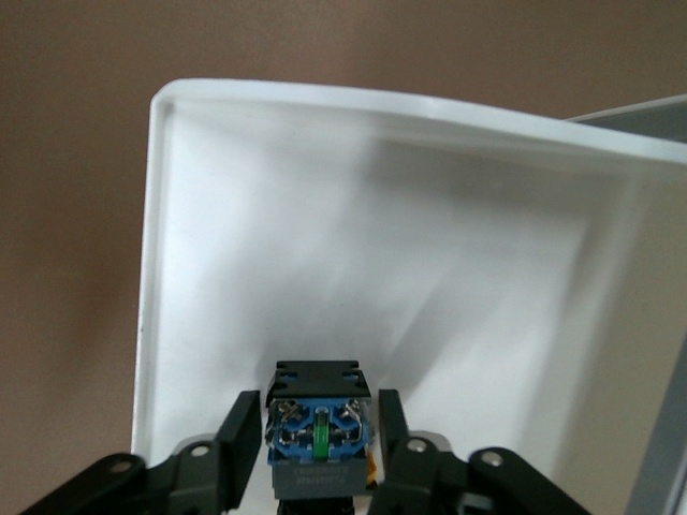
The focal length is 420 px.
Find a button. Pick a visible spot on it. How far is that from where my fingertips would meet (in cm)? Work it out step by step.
Where the fingertips would meet: at (318, 410), depth ≈ 16.4 cm
Button: at (318, 430), depth ≈ 13.5 cm
Ahead = object depth - fingertip depth = 13.5 - 16.4 = -2.9 cm
Right of the fingertips ≈ 0.2 cm
Down from the fingertips ≈ -0.4 cm
Total distance = sqrt(ahead^2 + right^2 + down^2) = sqrt((-2.9)^2 + 0.2^2 + (-0.4)^2) = 2.9 cm
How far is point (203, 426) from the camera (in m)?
0.162
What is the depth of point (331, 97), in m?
0.098
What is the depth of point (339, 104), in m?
0.098
